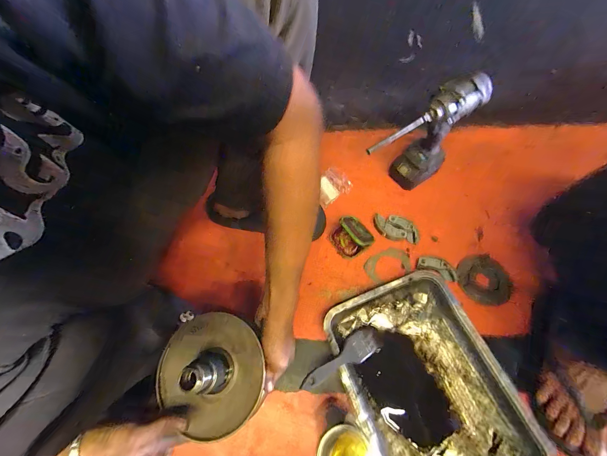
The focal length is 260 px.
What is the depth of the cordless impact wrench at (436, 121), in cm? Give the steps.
Opposite edges: (389, 173), (492, 83)
Physical span across the view ~ 30.0 cm
Apparent span = sqrt((492 - 389)**2 + (173 - 83)**2) = 137 px
Distance from the camera = focal length * physical span / apparent span = 260 * 30.0 / 137 = 56.9 cm
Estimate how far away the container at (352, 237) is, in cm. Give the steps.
Opposite edges: (339, 218), (366, 249)
Physical span across the view ~ 9.1 cm
Apparent span = sqrt((366 - 339)**2 + (249 - 218)**2) = 41 px
Distance from the camera = focal length * physical span / apparent span = 260 * 9.1 / 41 = 57.7 cm
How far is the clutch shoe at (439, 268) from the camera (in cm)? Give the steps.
Opposite edges: (416, 261), (456, 276)
Physical span across the view ~ 9.3 cm
Apparent span = sqrt((456 - 416)**2 + (276 - 261)**2) = 43 px
Distance from the camera = focal length * physical span / apparent span = 260 * 9.3 / 43 = 56.2 cm
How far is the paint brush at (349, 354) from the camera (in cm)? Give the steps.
Opposite edges: (300, 389), (381, 331)
Physical span across the view ~ 17.8 cm
Apparent span = sqrt((381 - 300)**2 + (389 - 331)**2) = 100 px
Distance from the camera = focal length * physical span / apparent span = 260 * 17.8 / 100 = 46.3 cm
